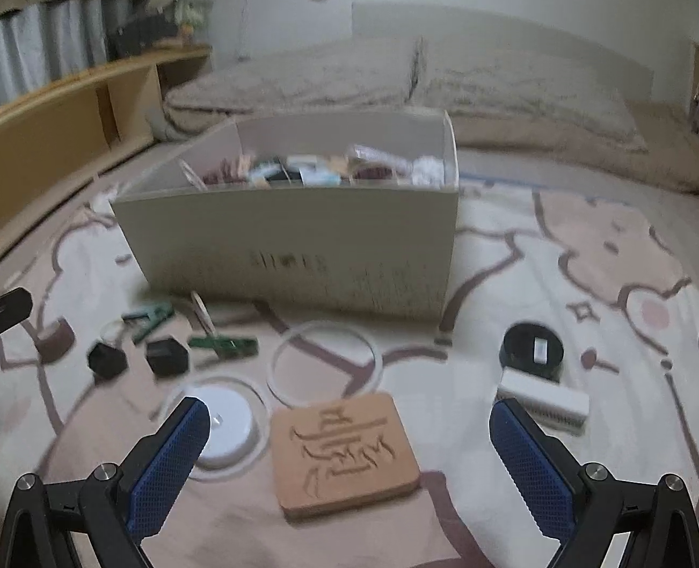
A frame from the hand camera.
Question: Checking: how far is the character @ (345, 454) from my camera right now? (in millimetres) Roughly is fine.
Answer: 156 mm or so.

Question: Relative to the spot at (248, 506), how far back does the spot at (237, 423) sit? (in millimetres) Roughly is fine.
Answer: 32 mm more distance.

Question: More than 700 mm between the camera and the spot at (116, 292)?
Answer: no

Question: Quick one: depth of the spot at (239, 31)? (in millimetres) Roughly is fine.
Answer: Roughly 932 mm from the viewpoint.

Question: Q: distance between the character @ (345, 454) and the spot at (116, 292)? (in millimetres) Roughly is fine.
Answer: About 313 mm.

Question: How far is the spot at (310, 224) from where the picture was taken? (in millimetres) Roughly is fine.
Answer: Looks like 219 mm.

Question: camera to the spot at (314, 270) distance pls
(in millimetres) Roughly is fine.
Answer: The camera is 245 mm from the spot at (314, 270).

